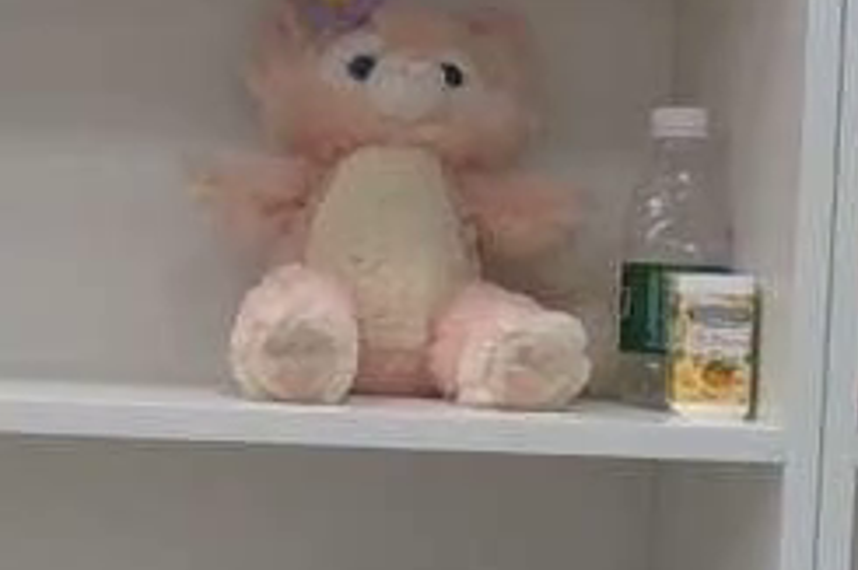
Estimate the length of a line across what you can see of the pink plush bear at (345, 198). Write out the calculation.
Actual size ≈ 20.5 cm
Edge pixels: (220, 208), (552, 183)
Size in the image = √((552 − 220)² + (208 − 183)²) = 333 px
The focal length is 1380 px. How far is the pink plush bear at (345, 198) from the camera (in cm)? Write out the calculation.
Distance from the camera = focal length × actual size / size in the image = 1380 × 20.5 / 333 = 85.0 cm
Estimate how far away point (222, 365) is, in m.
0.948
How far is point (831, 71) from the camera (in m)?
0.710
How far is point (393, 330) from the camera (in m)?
0.813
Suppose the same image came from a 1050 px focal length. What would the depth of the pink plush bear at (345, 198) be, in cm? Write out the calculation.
Distance from the camera = focal length × actual size / size in the image = 1050 × 20.5 / 333 = 64.6 cm
